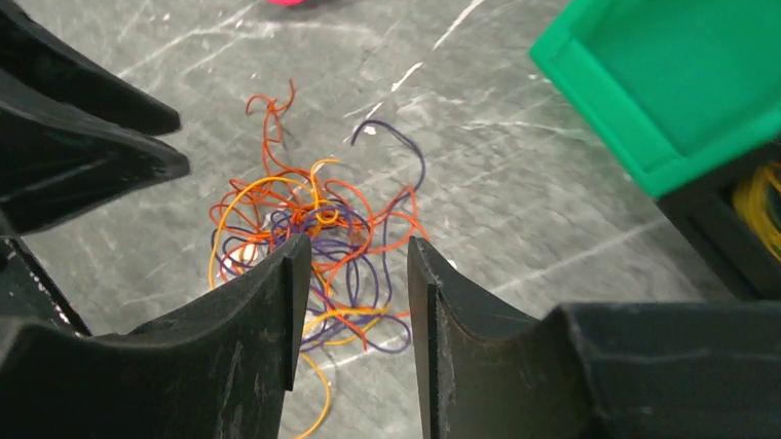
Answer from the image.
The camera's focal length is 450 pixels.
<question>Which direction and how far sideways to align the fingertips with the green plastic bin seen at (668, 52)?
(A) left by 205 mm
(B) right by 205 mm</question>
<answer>(B)</answer>
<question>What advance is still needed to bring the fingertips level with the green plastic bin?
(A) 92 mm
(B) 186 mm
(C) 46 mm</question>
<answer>(B)</answer>
